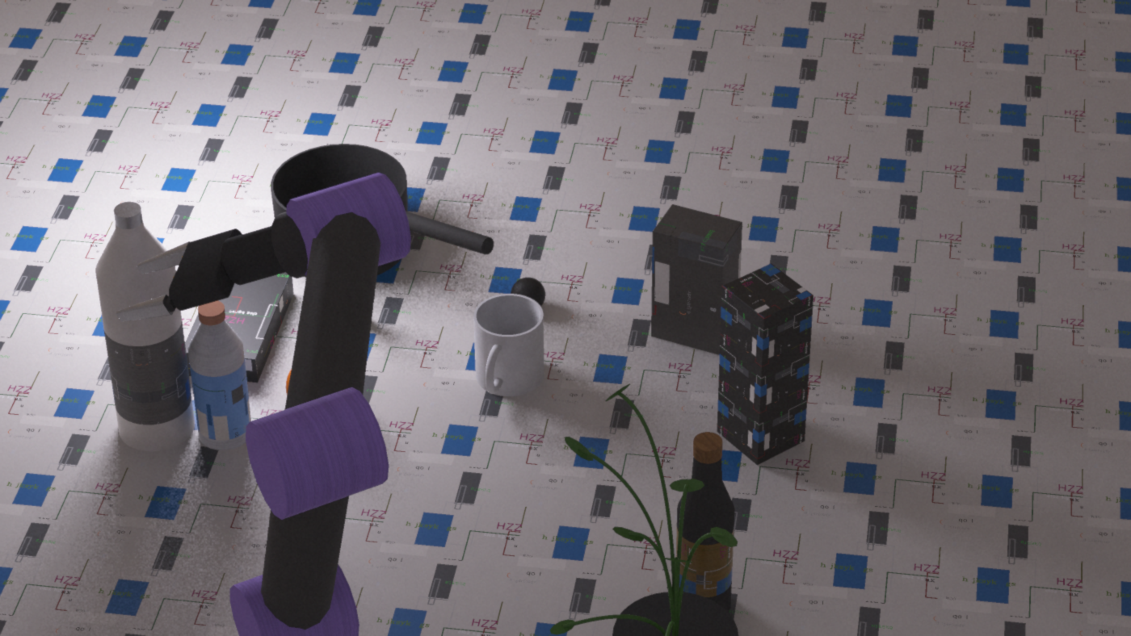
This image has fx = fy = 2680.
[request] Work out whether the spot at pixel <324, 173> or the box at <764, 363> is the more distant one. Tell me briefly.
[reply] I think the spot at pixel <324, 173>.
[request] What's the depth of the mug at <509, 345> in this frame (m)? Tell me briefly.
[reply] The depth is 3.10 metres.
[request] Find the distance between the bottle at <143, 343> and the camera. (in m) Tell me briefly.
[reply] The depth is 2.98 metres.
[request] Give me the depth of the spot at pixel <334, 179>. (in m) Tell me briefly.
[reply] Its depth is about 3.42 metres.
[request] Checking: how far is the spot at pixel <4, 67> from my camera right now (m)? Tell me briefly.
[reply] 3.72 metres from the camera.
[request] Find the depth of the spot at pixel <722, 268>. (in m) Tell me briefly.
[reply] Close to 3.12 metres.
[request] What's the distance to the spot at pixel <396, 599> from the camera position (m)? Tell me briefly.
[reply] Approximately 2.88 metres.
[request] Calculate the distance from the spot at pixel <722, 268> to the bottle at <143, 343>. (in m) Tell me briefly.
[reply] About 0.67 metres.
